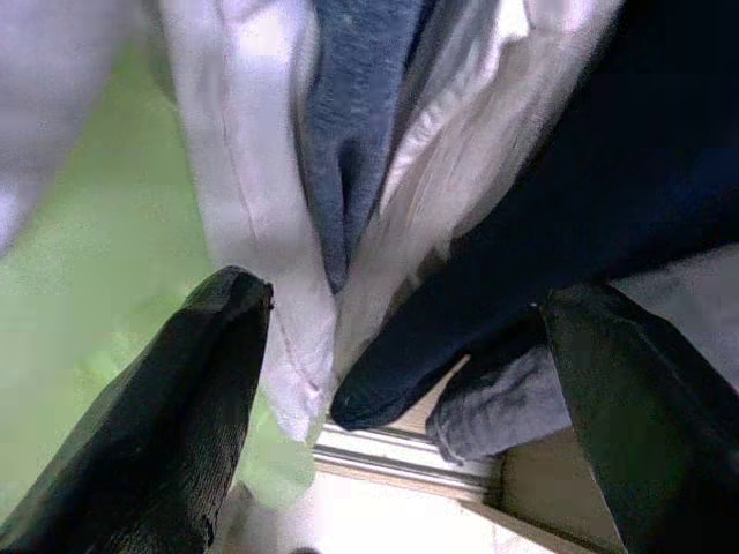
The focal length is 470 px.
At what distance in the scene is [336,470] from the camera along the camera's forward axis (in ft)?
2.086

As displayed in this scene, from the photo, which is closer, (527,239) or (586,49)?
(586,49)

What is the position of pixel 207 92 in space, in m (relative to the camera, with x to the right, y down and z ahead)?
(-0.035, -0.039, 0.101)

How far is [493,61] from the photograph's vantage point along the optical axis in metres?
0.110

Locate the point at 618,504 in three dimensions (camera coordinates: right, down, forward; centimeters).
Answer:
(4.1, 3.8, 7.6)

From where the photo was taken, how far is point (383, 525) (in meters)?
0.749

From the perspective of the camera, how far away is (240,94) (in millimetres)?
109

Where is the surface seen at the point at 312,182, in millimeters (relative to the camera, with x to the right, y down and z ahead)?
(-19, -29, 156)

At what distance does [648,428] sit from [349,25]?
0.090 meters

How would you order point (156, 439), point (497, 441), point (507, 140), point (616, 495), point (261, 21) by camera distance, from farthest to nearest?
point (497, 441)
point (507, 140)
point (261, 21)
point (616, 495)
point (156, 439)

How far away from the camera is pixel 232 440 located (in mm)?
82

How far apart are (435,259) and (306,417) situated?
188mm

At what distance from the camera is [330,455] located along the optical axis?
2.057 ft

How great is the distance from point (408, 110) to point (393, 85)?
1.8 centimetres

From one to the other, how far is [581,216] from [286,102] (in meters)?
0.086

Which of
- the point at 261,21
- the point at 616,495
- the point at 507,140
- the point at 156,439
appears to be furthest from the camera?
the point at 507,140

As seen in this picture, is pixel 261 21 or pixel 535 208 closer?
pixel 261 21

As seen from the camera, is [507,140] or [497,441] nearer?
[507,140]

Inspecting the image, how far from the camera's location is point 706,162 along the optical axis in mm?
100

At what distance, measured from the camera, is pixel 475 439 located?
12.15 inches

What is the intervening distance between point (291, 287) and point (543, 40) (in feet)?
0.413

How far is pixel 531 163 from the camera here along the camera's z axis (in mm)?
141
